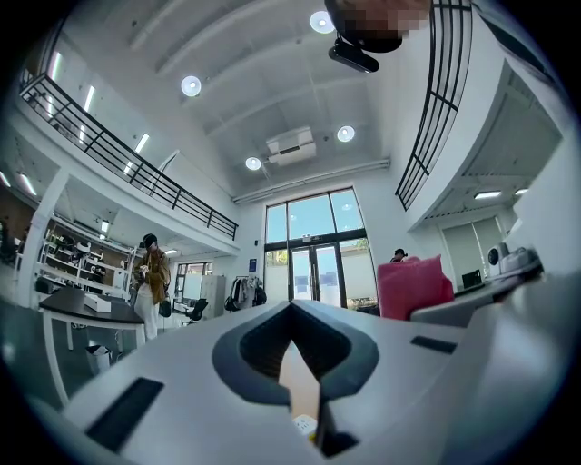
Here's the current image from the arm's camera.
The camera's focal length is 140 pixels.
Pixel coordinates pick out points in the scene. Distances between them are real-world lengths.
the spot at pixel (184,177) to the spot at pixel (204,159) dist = 0.99 m
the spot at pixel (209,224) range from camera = 3.87 m
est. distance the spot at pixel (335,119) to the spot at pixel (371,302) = 5.55 m
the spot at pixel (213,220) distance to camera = 4.06 m
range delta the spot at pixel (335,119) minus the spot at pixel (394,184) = -0.63 m
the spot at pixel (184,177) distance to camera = 3.18 m
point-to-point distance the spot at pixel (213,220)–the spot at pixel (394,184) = 6.25 m
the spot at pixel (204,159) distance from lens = 3.71 m
